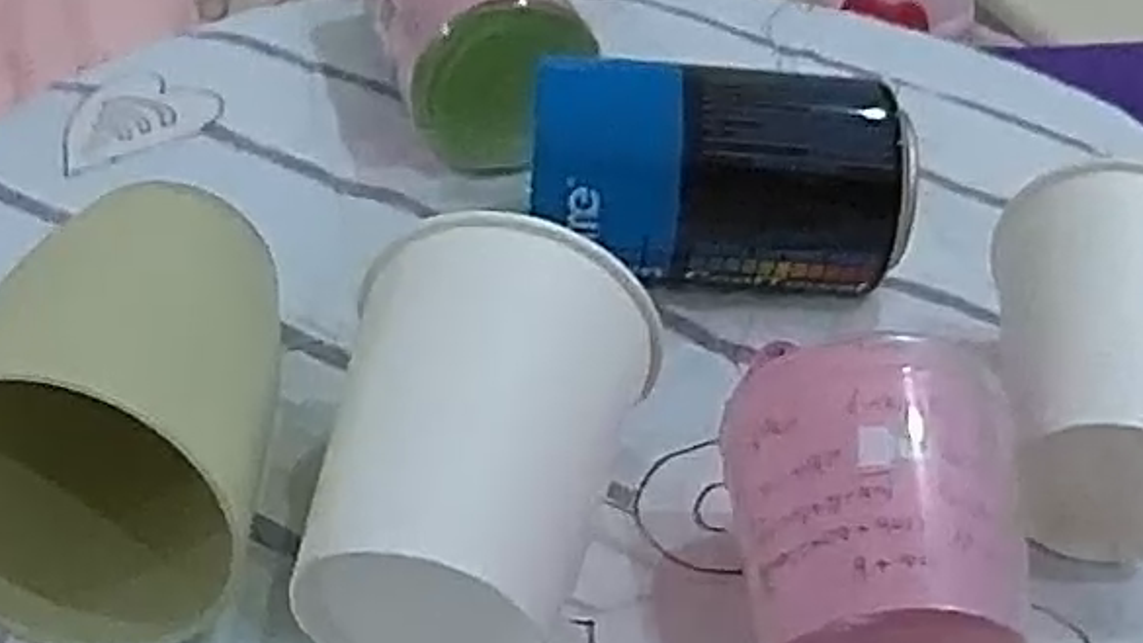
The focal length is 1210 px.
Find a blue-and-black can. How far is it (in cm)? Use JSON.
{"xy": [721, 184], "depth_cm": 32.1}
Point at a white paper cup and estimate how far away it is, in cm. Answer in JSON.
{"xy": [477, 458], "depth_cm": 22.8}
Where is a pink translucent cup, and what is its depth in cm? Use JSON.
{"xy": [878, 536], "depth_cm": 20.9}
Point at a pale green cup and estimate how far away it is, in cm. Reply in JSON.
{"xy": [86, 438], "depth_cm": 29.4}
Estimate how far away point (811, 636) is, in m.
0.21
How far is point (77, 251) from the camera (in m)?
0.26
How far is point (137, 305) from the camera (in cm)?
24.4
